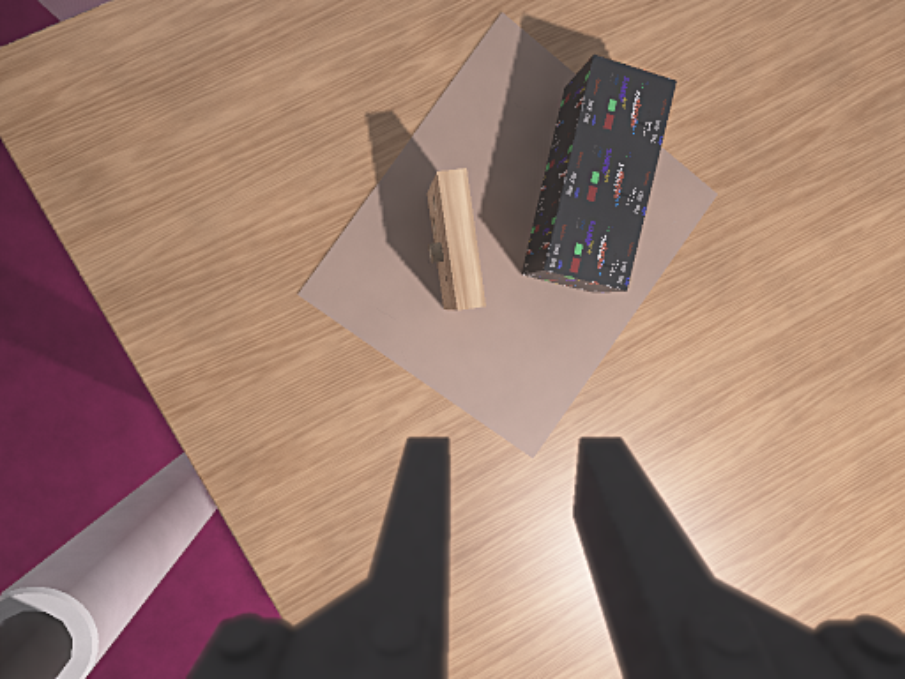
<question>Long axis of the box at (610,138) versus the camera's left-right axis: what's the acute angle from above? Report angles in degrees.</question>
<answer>77</answer>
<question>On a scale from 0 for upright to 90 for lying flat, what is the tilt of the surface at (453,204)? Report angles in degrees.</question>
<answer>90</answer>
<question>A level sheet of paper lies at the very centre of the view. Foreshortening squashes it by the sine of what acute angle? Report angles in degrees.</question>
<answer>81</answer>
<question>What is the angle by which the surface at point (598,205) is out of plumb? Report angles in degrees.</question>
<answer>90</answer>
